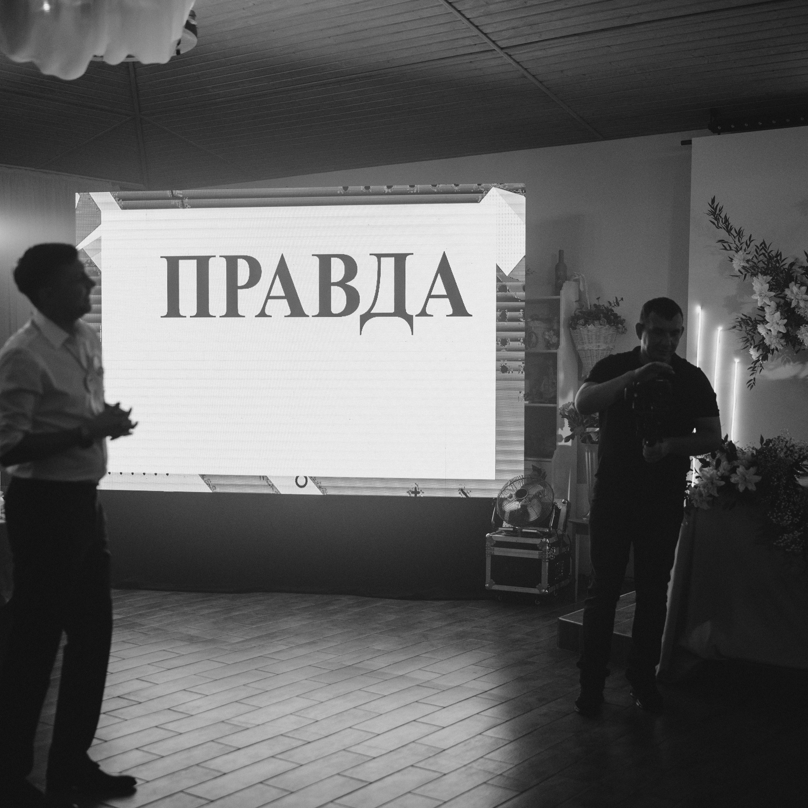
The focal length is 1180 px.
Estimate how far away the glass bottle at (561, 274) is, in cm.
772.1
